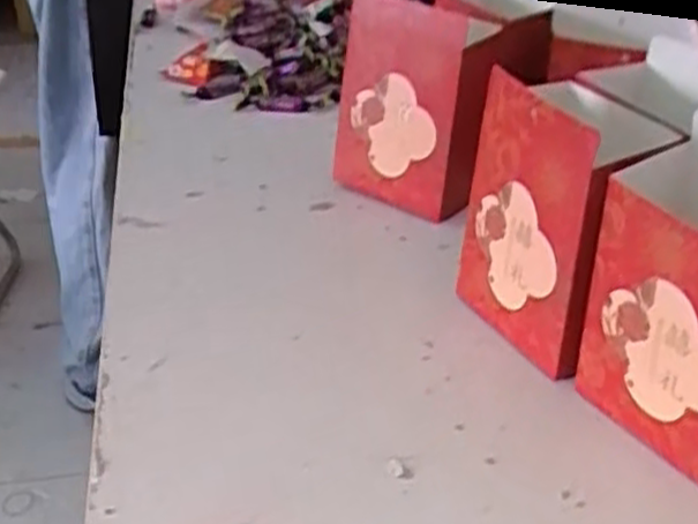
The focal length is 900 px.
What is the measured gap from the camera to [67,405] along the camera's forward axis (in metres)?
1.493

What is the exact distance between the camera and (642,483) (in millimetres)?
428

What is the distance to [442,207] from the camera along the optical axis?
62.8 centimetres

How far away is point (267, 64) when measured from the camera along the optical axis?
826 mm

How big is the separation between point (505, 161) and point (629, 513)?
186 millimetres

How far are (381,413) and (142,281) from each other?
184 millimetres

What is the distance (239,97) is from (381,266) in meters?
0.285

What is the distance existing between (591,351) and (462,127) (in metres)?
0.208

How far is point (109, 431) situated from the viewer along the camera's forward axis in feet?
1.465

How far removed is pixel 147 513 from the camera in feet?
1.327

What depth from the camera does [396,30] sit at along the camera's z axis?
0.586 metres

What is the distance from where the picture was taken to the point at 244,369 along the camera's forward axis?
19.28 inches

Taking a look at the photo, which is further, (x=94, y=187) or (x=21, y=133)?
(x=21, y=133)

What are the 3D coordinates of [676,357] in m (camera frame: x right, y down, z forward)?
(0.148, 0.043, 0.408)

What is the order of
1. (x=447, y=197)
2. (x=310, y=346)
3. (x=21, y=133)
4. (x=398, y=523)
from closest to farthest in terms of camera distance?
1. (x=398, y=523)
2. (x=310, y=346)
3. (x=447, y=197)
4. (x=21, y=133)

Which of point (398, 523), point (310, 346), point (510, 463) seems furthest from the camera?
point (310, 346)

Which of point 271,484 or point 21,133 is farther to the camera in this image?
point 21,133

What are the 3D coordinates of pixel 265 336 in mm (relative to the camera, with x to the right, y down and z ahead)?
(-48, 43, 515)

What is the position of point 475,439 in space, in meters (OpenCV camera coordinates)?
(0.064, 0.089, 0.453)

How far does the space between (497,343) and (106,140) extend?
32.30 inches

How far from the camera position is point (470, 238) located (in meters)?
0.530

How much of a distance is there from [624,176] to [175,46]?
626mm
